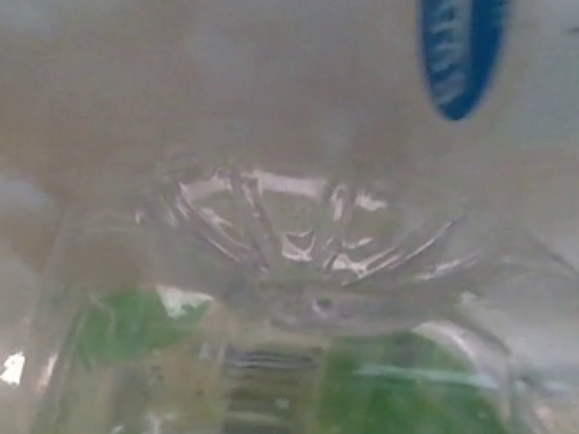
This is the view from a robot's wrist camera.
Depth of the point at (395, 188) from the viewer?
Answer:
about 10.9 centimetres
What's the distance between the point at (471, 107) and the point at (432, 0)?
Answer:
about 1.3 centimetres
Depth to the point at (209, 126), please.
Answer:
about 10.2 centimetres
